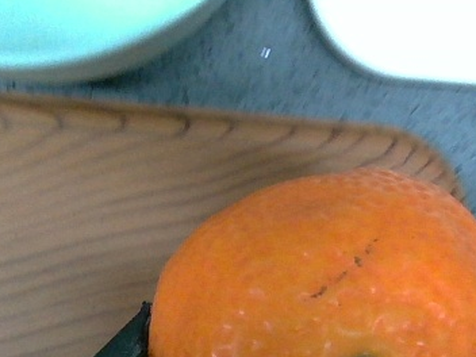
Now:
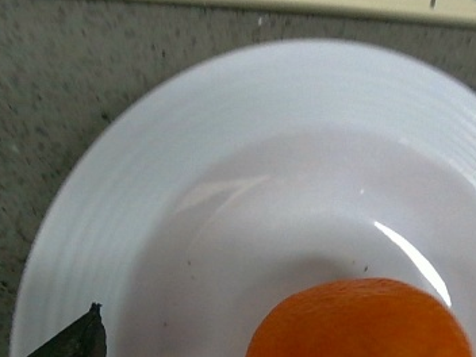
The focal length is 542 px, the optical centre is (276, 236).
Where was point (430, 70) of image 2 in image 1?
out of view
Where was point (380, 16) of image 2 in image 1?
out of view
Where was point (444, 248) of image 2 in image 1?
out of view
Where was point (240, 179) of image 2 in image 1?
out of view
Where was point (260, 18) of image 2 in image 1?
out of view
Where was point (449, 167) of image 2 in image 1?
out of view
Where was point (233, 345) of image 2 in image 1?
out of view
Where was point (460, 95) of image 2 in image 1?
out of view
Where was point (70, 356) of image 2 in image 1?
on the gripper
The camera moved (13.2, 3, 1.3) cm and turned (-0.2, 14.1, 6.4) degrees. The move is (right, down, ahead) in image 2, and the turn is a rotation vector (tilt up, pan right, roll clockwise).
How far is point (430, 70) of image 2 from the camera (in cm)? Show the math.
In image 1: out of view, so can't triangulate
Estimated depth ≈ 20.8 cm
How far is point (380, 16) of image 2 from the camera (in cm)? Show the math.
In image 1: out of view, so can't triangulate
Estimated depth ≈ 24.2 cm
